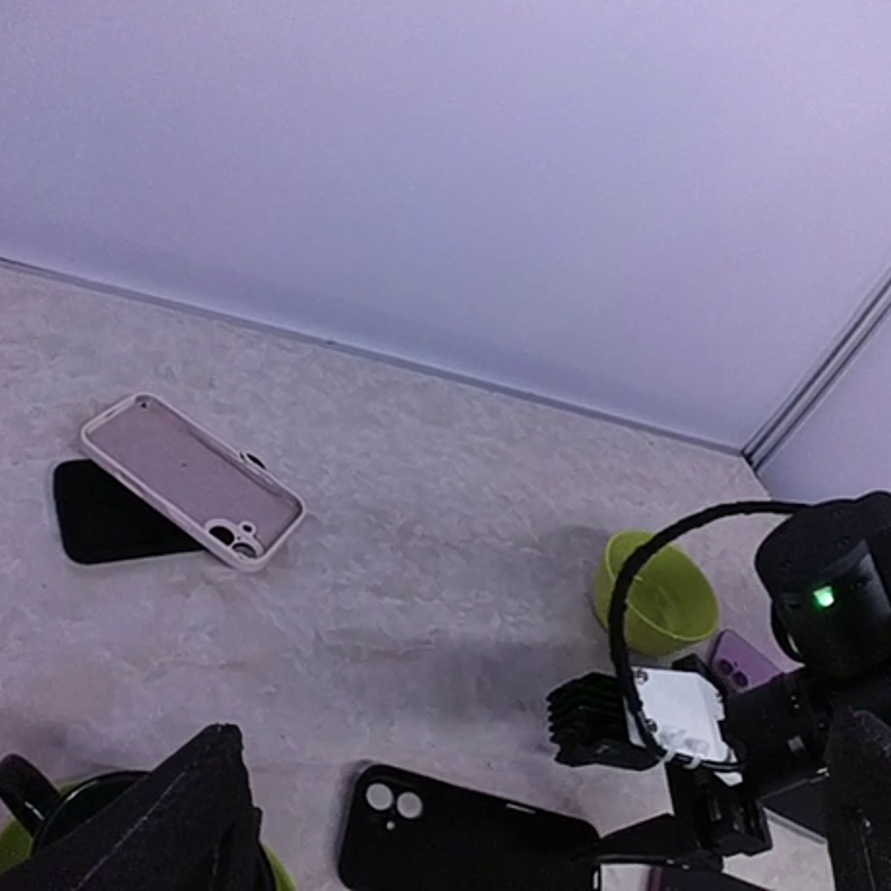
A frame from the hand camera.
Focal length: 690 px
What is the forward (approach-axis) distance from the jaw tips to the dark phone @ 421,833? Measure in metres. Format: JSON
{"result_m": 0.130}
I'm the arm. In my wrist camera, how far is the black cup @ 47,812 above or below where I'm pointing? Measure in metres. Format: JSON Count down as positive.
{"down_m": 0.108}
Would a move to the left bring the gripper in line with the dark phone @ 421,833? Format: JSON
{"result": true}
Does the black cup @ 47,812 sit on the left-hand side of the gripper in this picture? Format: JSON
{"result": true}
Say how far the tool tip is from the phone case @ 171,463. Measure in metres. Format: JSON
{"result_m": 0.388}
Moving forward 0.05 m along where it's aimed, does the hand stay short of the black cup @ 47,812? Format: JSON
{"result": false}
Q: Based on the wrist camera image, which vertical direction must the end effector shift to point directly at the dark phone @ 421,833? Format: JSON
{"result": "down"}
